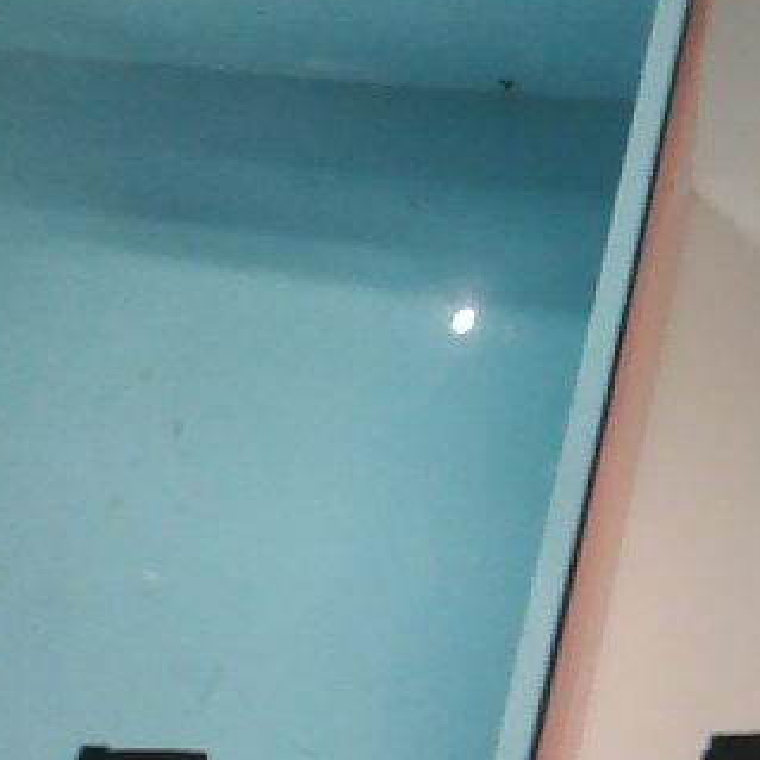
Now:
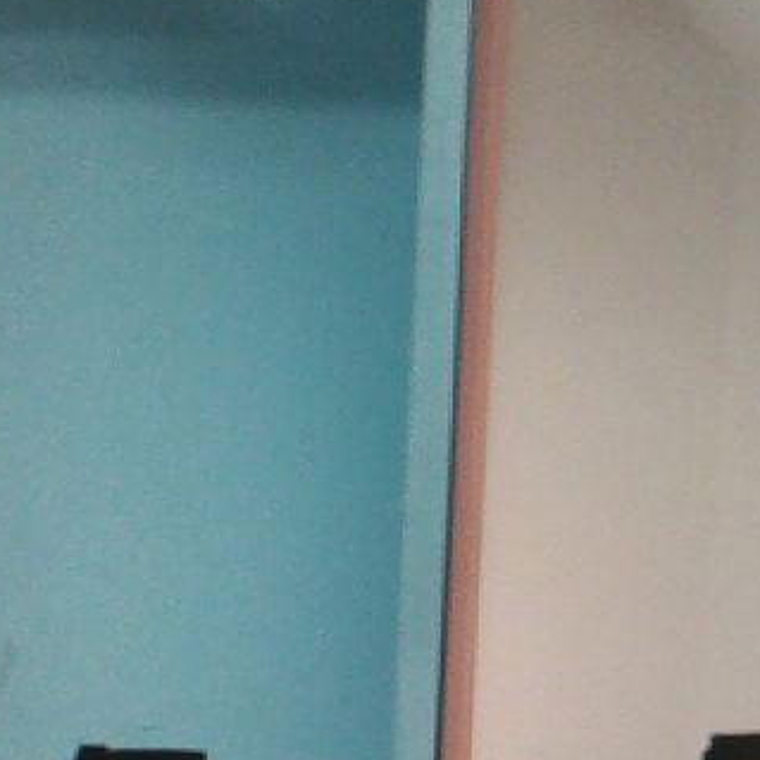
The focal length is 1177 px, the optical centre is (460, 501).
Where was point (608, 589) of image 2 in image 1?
[689, 746]
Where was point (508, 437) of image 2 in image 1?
[623, 610]
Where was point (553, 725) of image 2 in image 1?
out of view
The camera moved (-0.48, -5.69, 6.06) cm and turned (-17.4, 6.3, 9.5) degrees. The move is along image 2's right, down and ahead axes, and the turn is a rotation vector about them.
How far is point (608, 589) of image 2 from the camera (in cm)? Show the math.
Same point in image 1: (689, 746)
Lens distortion: small
Corrected for the turn = (689, 746) rotated by (17.4, -6.3, -9.5) degrees = (561, 356)
Disparity in y = 356 - 589 = -233 px
Pixels from centre = 356 - 501 = -145 px
Depth = (focal length · move down - pixels from centre · move ahead) / disparity = (1177 · (-5.69) - (-145) · 6.06) / (-233) = (-6697.13 - (-878.7)) / (-233) = -5818.43 / (-233) = 25.0 cm
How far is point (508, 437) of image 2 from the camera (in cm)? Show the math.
Same point in image 1: (623, 610)
Lens distortion: small
Corrected for the turn = (623, 610) rotated by (17.4, -6.3, -9.5) degrees = (480, 232)
Disparity in y = 232 - 437 = -205 px
Pixels from centre = 232 - 501 = -269 px
Depth = (focal length · move down - pixels from centre · move ahead) / disparity = (1177 · (-5.69) - (-269) · 6.06) / (-205) = (-6697.13 - (-1630.14)) / (-205) = -5066.99 / (-205) = 24.7 cm
